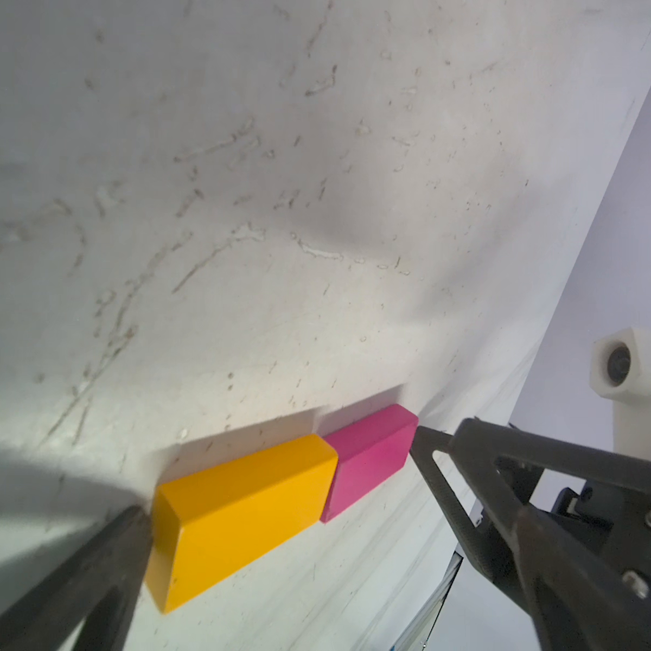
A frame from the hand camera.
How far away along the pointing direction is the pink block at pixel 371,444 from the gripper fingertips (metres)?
Around 0.052 metres to go.
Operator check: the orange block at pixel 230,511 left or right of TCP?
The answer is left.
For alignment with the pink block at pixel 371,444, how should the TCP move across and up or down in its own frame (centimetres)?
It's 1.5 centimetres to the right and 2.4 centimetres down in the gripper's frame.
